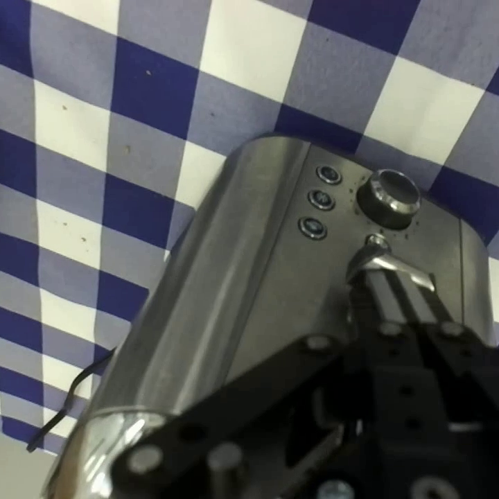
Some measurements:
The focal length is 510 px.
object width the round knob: 2.5cm
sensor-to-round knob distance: 20.9cm
